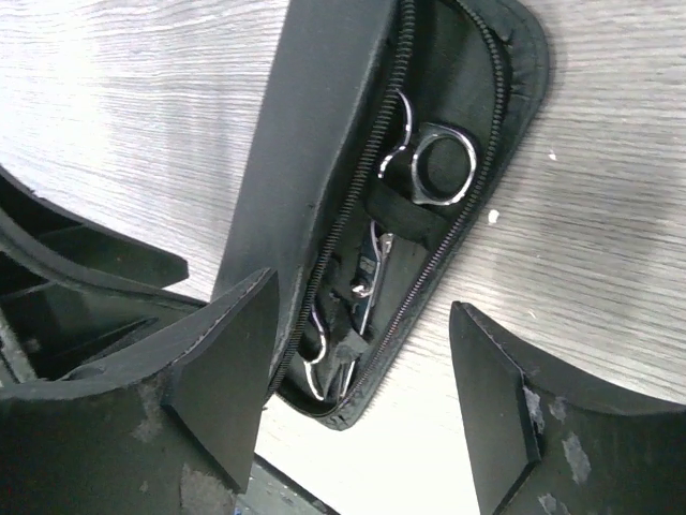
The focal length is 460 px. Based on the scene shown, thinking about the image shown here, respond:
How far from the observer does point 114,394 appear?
6.4 cm

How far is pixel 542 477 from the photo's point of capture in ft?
0.231

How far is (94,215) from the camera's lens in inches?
15.27

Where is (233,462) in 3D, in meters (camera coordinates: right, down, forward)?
(-0.026, 0.049, 0.111)

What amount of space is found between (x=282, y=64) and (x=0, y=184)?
12.9 cm

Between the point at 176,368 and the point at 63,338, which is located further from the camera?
the point at 63,338

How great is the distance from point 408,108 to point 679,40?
8.3 cm

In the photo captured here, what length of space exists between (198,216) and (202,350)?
205mm

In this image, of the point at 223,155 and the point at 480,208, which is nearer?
the point at 480,208

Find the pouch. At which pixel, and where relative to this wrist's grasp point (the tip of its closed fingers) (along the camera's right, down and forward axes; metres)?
(308, 161), offset (-0.019, -0.057, 0.042)

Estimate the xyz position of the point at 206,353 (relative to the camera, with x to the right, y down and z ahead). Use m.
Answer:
(-0.028, 0.020, 0.097)

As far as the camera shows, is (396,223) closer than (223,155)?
Yes

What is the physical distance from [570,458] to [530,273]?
10.9 cm

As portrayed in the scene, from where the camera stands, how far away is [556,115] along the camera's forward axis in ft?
0.471

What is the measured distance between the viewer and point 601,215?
0.142 meters

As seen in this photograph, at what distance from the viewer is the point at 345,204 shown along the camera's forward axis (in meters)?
0.191

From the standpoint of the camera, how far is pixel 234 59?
0.236 meters

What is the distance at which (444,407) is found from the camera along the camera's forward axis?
7.90 inches

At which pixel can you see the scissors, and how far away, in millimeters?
(471, 165), 158 millimeters
